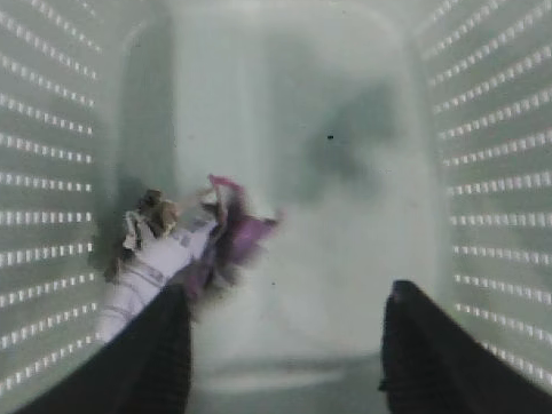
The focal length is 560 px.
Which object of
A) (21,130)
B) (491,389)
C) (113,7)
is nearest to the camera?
(491,389)

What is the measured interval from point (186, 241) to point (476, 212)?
0.345 ft

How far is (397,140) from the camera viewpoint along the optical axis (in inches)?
8.55

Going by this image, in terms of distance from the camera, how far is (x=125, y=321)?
21.0 centimetres

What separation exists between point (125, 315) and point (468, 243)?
12.6 cm

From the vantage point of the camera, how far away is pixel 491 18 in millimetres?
161

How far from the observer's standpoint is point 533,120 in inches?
5.98

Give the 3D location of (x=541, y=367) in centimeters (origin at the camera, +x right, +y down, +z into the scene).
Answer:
(7.3, 4.4, 15.6)

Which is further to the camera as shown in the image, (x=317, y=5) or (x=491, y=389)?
(x=317, y=5)

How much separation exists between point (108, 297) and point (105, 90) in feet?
0.256

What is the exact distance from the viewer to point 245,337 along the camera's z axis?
215mm

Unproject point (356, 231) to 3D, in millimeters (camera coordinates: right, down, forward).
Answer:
(31, 9, 216)

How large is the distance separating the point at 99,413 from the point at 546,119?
0.420ft

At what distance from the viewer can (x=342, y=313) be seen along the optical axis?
216 millimetres

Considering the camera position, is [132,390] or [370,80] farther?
[370,80]

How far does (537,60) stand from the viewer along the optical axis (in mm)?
146

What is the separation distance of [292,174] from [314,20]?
0.062 metres

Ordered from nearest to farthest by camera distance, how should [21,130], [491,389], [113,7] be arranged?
[491,389]
[21,130]
[113,7]

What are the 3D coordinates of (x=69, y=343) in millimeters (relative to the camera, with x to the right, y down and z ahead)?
(-69, 45, 193)

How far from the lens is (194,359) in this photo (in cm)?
21.5

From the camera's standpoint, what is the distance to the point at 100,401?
0.255ft

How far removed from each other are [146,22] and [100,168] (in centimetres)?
5.9

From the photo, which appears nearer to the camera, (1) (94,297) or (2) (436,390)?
(2) (436,390)
